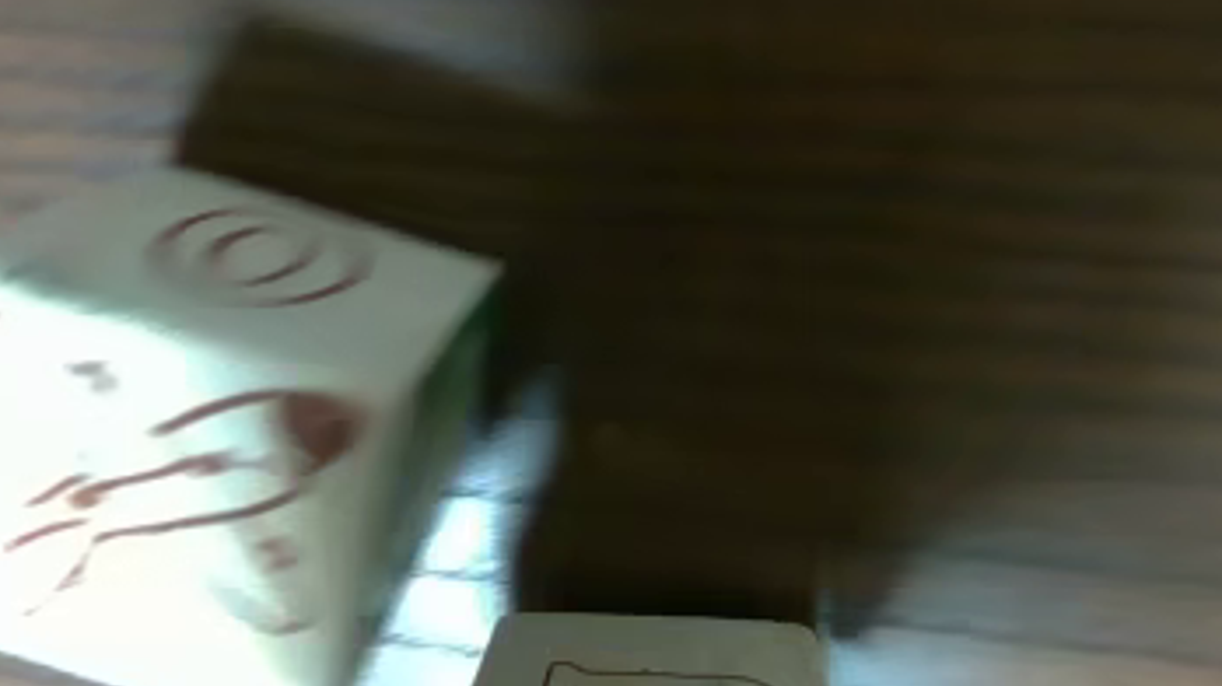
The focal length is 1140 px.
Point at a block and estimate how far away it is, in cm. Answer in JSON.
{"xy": [208, 348], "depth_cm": 7.3}
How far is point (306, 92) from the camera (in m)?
0.09
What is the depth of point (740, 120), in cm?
9.0
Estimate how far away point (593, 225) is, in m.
0.10
